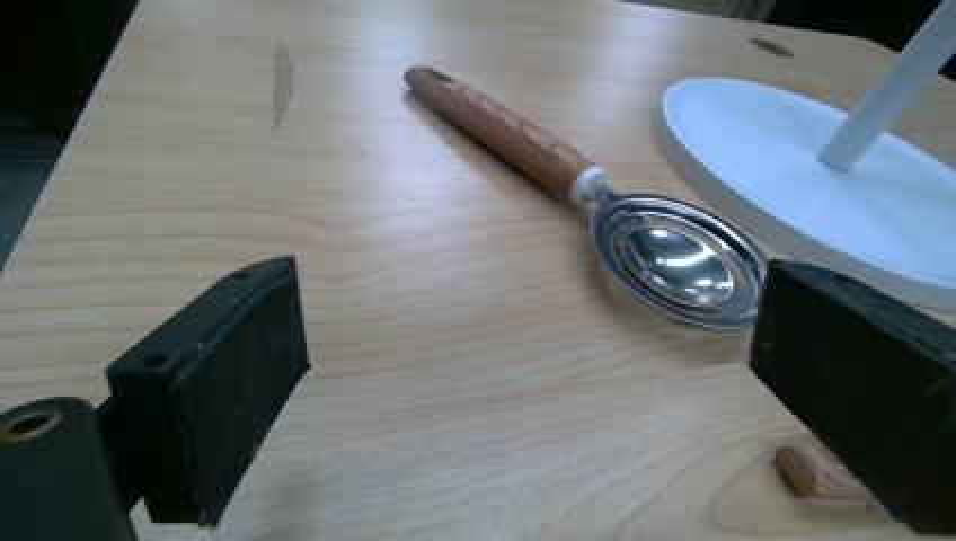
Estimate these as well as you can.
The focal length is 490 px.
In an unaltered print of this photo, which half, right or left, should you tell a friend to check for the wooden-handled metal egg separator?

Right

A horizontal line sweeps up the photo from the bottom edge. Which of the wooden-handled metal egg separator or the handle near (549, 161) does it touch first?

The wooden-handled metal egg separator

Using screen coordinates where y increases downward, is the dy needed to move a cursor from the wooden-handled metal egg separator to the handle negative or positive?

Negative

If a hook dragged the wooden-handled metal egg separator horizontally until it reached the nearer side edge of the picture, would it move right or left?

Right

